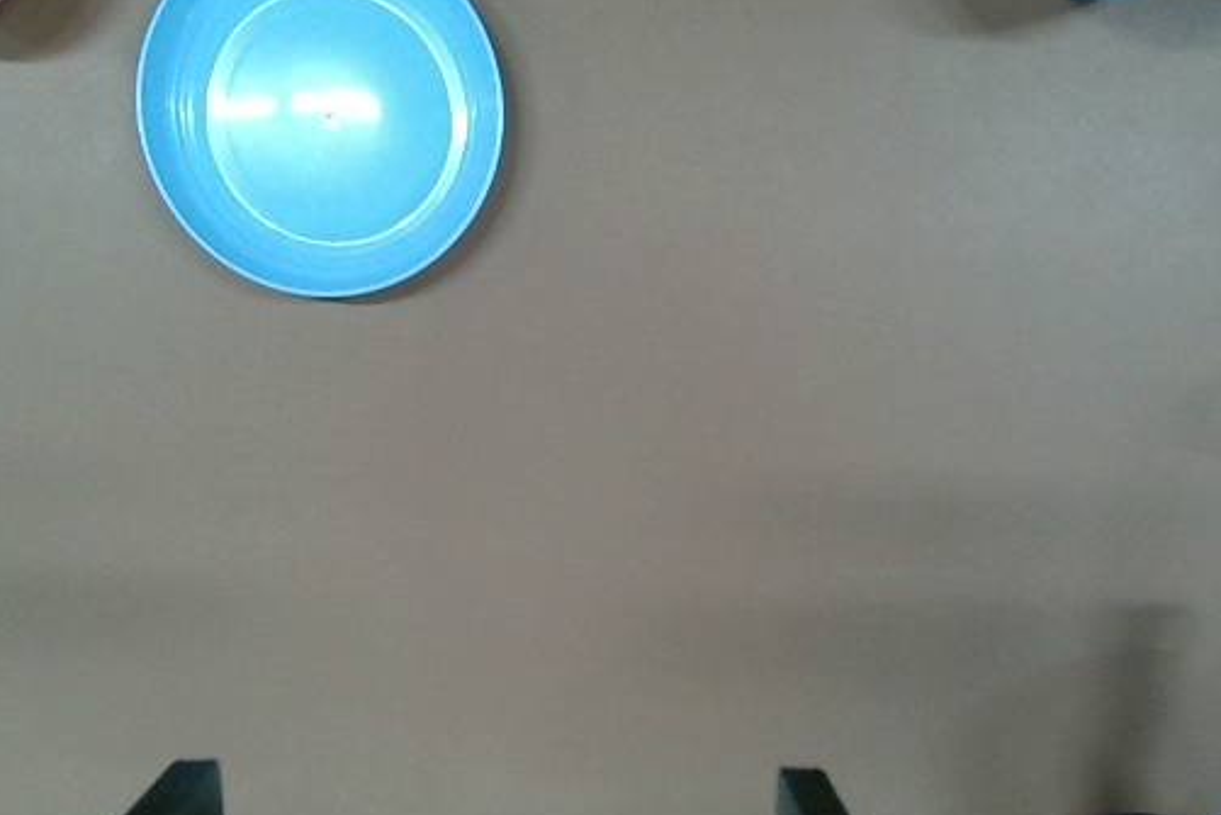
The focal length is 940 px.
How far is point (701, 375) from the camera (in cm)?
56.2
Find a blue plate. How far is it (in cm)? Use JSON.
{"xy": [317, 71], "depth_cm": 52.0}
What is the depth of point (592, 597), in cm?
59.0
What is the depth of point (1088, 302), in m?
0.56
